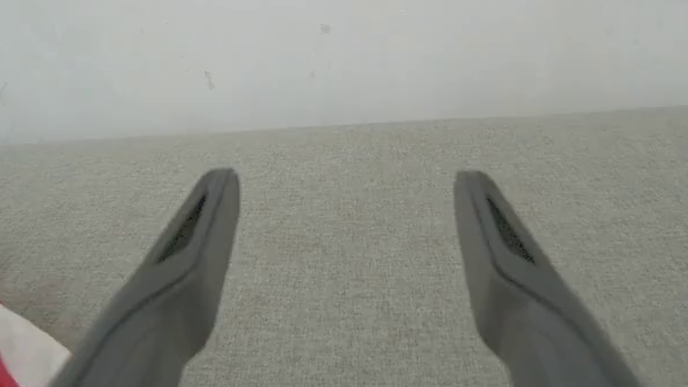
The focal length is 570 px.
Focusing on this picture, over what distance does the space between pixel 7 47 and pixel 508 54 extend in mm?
503

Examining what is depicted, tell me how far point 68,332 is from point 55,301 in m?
0.03

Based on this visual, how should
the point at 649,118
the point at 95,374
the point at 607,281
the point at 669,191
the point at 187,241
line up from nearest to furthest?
the point at 95,374
the point at 187,241
the point at 607,281
the point at 669,191
the point at 649,118

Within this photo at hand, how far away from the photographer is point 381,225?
1.044 feet

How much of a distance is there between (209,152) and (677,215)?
0.30m

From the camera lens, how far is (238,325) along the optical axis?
269 mm

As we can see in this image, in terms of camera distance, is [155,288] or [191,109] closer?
[155,288]

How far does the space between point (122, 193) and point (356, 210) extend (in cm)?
15.7

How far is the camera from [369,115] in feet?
1.92

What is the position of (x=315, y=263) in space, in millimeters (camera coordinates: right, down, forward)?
(-15, 35, 298)

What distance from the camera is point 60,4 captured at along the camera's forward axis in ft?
1.72

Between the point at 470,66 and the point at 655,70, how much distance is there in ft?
0.58

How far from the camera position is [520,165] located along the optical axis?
1.185 feet

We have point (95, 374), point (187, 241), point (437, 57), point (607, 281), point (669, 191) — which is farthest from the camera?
point (437, 57)

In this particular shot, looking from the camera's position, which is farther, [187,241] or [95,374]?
[187,241]

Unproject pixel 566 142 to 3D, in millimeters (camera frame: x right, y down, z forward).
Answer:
(152, -35, 384)

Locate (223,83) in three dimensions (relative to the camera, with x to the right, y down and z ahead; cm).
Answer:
(-12.3, -11.3, 57.2)

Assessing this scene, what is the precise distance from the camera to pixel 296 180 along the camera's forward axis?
36.6 centimetres

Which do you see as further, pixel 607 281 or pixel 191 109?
pixel 191 109

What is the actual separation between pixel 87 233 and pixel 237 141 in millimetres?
126

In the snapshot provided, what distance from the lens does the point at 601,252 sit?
28.9 cm

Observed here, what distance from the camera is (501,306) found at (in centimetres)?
8.3

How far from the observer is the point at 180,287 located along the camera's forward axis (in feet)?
0.27
